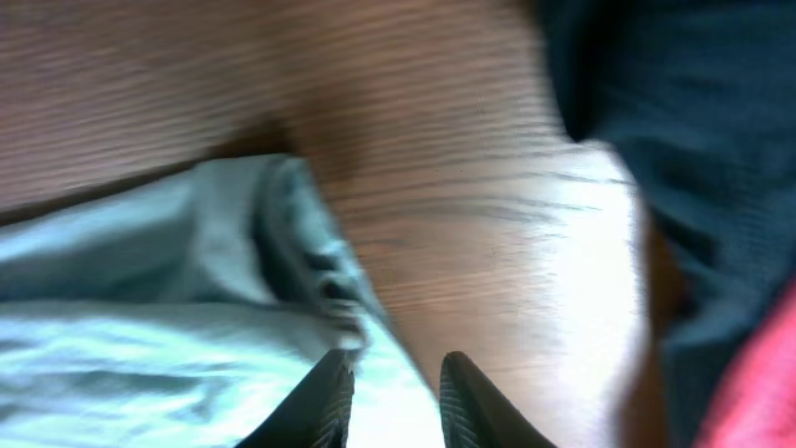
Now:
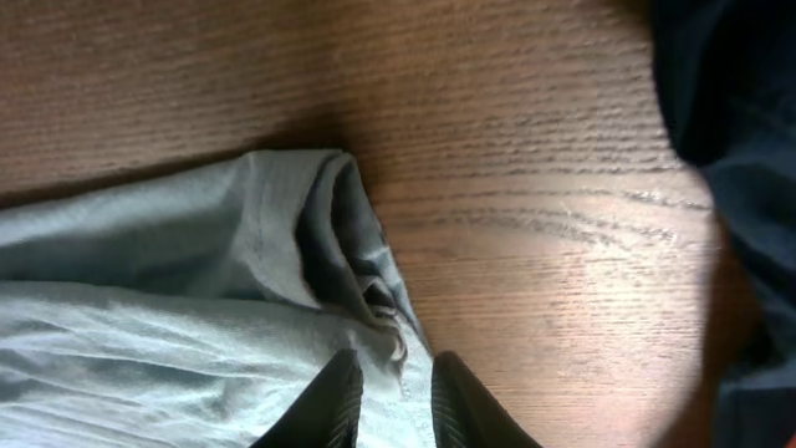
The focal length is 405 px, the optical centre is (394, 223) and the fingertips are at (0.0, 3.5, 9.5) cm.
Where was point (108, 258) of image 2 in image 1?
[78, 272]
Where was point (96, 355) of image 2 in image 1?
[71, 369]
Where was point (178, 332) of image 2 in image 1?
[146, 339]
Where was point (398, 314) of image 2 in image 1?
[356, 304]
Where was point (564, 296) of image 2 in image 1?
[512, 274]
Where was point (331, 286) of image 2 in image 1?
[286, 282]
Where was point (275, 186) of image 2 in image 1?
[225, 191]
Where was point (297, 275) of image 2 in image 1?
[255, 273]
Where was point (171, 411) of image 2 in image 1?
[155, 420]
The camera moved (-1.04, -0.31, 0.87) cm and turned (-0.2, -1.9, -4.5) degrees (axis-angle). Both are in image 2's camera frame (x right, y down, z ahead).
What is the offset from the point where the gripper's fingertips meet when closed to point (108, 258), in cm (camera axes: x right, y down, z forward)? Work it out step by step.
Match in image 1: (78, 272)
Lens distortion: small, but the point shifts too little to triangulate reliably
Depth by eye ≈ 13.6 cm
Right of the camera = (x - centre x) × depth / focal length = (108 - 394) × 13.6 / 405 = -9.6 cm
Down from the camera = (y - centre y) × depth / focal length = (258 - 223) × 13.6 / 405 = 1.2 cm
From the fingertips = (right, down, depth) - fingertips = (-9.6, 1.2, 13.6) - (0.0, 3.5, 9.5) = (-9.6, -2.3, 4.1) cm
Is that point where the fingertips would close? no
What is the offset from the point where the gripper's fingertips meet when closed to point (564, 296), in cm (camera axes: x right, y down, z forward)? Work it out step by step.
Match in image 1: (512, 274)
Lens distortion: small
Corrected for the turn = (512, 274) rotated by (0.2, 1.9, 4.5) degrees = (522, 283)
Shift in x = 522 - 564 = -42 px
Pixels from centre = 522 - 394 = 128 px
Depth = (focal length × move right - pixels from centre × move ahead) / shift = (405 × (-1.04) - 128 × 0.87) / (-42) = (-421.2 - 111.36) / (-42) = -532.56 / (-42) = 12.7 cm
Right of the camera = (x - centre x) × depth / focal length = (564 - 394) × 12.7 / 405 = 5.3 cm
Down from the camera = (y - centre y) × depth / focal length = (296 - 223) × 12.7 / 405 = 2.3 cm
From the fingertips = (right, down, depth) - fingertips = (5.3, 2.3, 12.7) - (0.0, 3.5, 9.5) = (5.3, -1.2, 3.2) cm
Is that point where the fingertips would close? no
